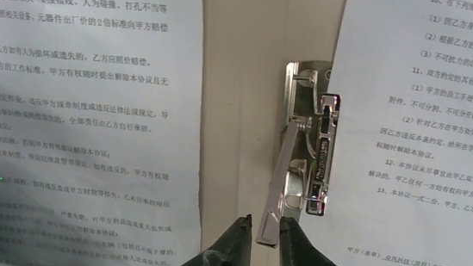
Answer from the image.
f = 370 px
Laterally, the sheet @ <59, 52> lies away from the gripper tips by 11.0 centimeters to the left.
Counting only the direction the gripper points, the silver metal clip @ <301, 177> is ahead of the jaw tips by 5.2 centimeters.
The left/right gap between the gripper fingers and the silver metal clip @ <301, 177> measures 1.9 centimeters to the right.
